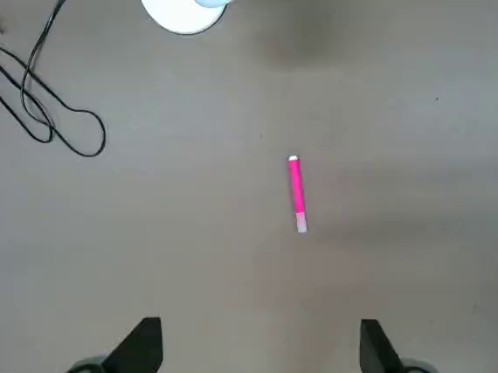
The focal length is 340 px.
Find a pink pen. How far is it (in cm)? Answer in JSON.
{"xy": [297, 193], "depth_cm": 58.3}
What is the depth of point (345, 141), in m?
0.57
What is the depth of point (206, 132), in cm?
56.9
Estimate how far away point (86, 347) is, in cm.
64.8
